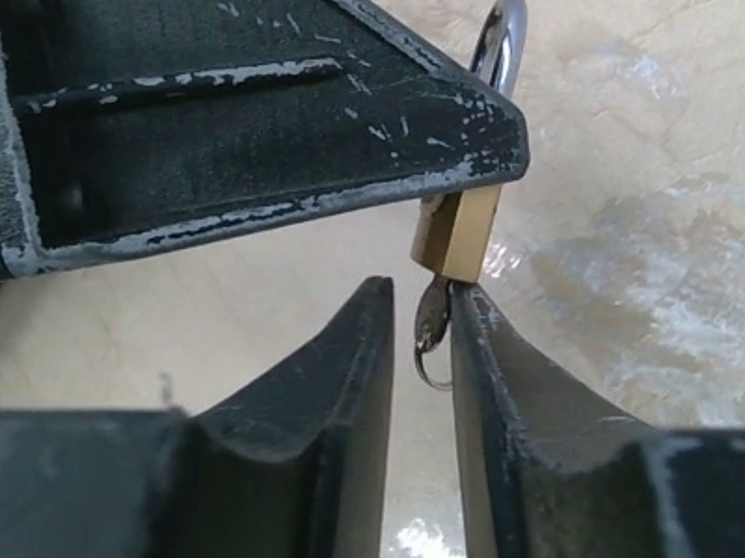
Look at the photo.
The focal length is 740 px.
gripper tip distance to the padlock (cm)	2.3
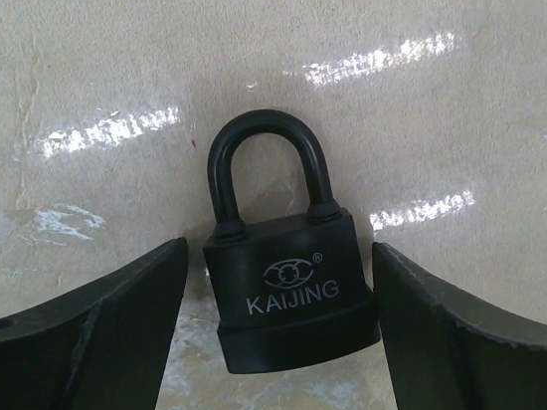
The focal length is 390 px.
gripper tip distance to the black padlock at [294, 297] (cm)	2.4
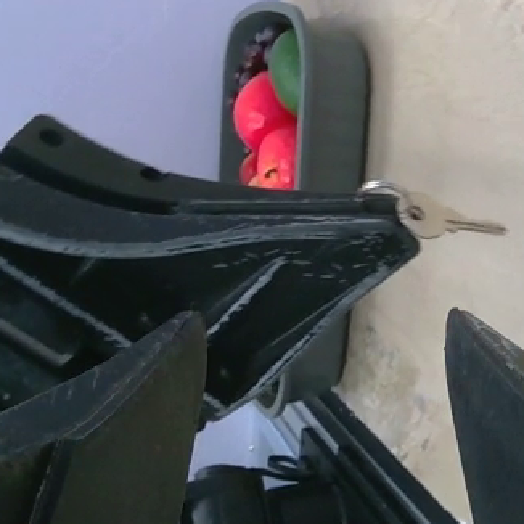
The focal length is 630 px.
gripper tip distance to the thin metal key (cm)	4.5
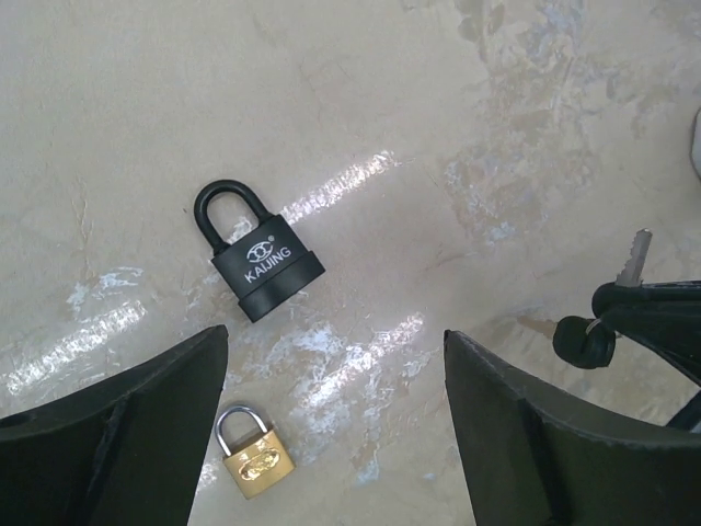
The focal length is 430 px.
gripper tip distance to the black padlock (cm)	12.5
